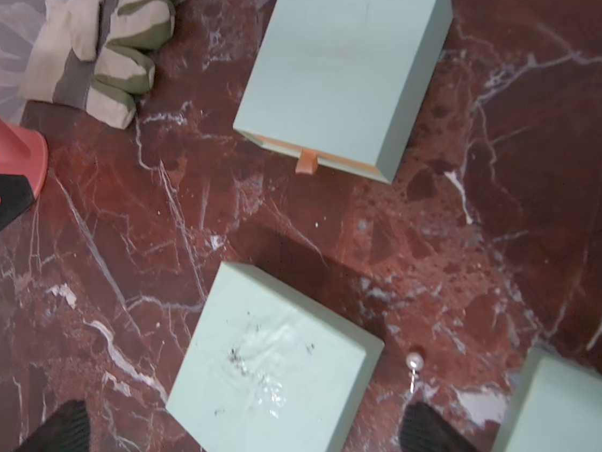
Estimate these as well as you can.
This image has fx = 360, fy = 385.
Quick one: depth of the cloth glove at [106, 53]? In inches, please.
Approximately 12.9 inches
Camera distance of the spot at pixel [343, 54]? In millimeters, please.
Approximately 195 millimeters
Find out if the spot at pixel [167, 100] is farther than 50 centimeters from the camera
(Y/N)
N
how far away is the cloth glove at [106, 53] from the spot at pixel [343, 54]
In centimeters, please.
Approximately 26.5 centimeters
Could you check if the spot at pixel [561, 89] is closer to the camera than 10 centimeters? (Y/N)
N
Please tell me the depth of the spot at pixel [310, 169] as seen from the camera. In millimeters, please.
Approximately 212 millimeters
